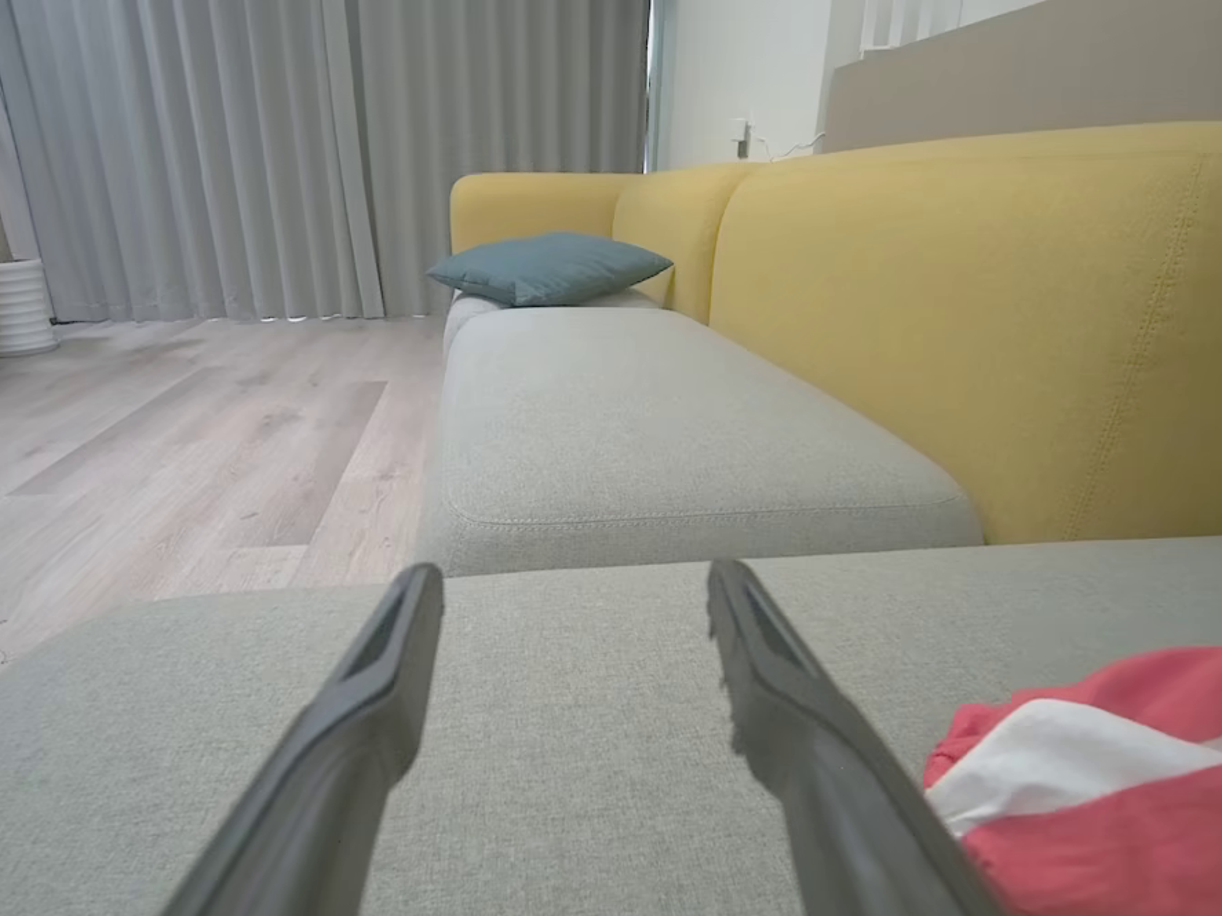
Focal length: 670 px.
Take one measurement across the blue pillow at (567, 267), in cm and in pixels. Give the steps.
True size ≈ 65.9 cm
Endpoints: (427, 273), (671, 264)
Size in pixels = √((671 − 427)² + (273 − 264)²) = 244 px
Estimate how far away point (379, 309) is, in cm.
357.9
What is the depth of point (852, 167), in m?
1.03
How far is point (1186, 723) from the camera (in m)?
0.22
